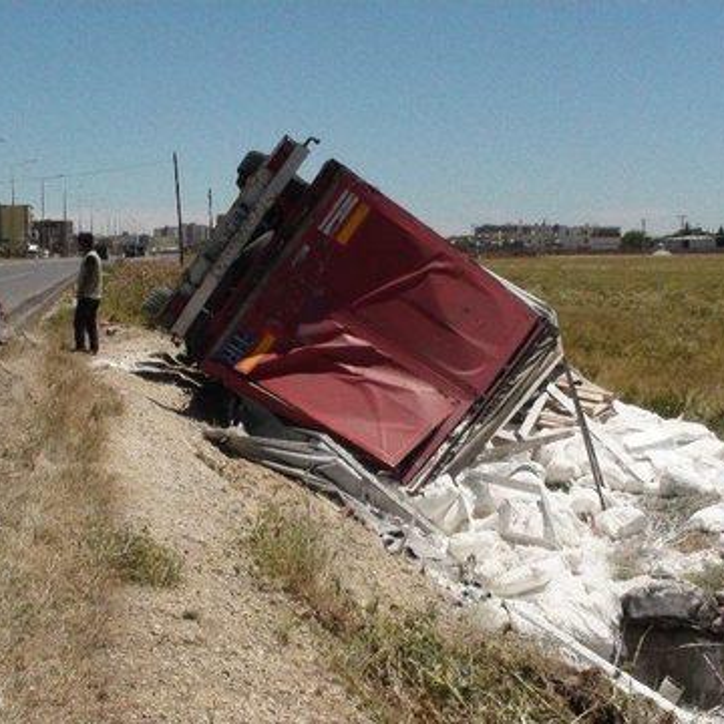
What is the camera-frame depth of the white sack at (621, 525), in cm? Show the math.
Opposite edges: (595, 522), (646, 522)
Actual size across the line of sight: about 42.1 cm
Size in the image = 646 - 595 = 51 px
Focal length: about 1320 px
Depth = focal length * actual size / size in the image = 1320 * 42.1 / 51 = 1089.6 cm
